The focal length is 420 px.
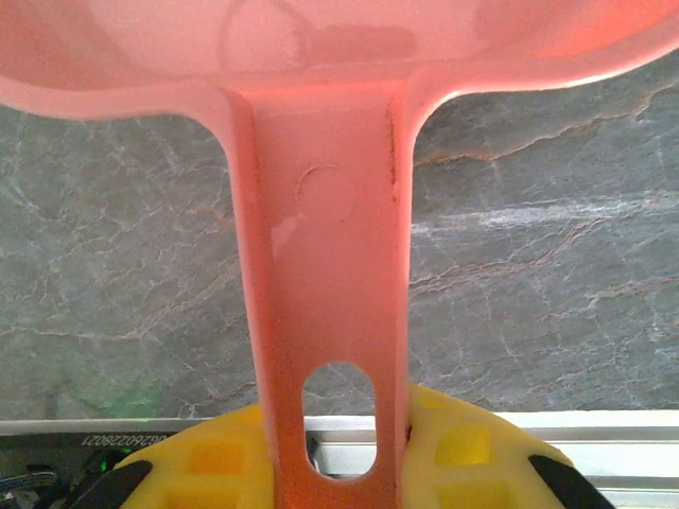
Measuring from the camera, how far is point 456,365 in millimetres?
169

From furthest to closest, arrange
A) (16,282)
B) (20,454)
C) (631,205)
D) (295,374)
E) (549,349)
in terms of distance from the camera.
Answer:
(20,454)
(16,282)
(549,349)
(631,205)
(295,374)

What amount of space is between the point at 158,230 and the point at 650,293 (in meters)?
0.181

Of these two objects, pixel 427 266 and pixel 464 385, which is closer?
pixel 427 266

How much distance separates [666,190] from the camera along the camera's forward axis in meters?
0.130

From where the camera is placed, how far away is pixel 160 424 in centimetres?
21.0

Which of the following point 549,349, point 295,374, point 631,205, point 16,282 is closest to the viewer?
point 295,374

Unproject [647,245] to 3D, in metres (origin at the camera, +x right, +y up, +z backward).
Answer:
(0.104, 0.003, -0.138)

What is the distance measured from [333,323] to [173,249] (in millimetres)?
112

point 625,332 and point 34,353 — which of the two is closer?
point 625,332

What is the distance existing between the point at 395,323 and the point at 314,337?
14mm

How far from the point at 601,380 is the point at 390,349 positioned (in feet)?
0.447

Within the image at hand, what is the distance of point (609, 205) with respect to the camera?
0.440ft

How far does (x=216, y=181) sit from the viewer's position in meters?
0.149

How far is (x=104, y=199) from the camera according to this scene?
15.9 cm

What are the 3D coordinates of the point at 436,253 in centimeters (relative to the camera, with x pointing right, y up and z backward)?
(3.7, 0.1, -15.0)

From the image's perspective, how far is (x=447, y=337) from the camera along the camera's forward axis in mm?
164

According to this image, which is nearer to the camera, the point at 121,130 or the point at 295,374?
the point at 295,374

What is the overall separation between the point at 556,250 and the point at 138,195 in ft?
0.499

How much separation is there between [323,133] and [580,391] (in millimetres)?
162

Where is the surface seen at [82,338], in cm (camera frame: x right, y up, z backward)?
(-11.7, -3.9, -19.1)

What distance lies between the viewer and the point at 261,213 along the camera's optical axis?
6.6cm

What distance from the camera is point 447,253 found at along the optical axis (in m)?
0.149
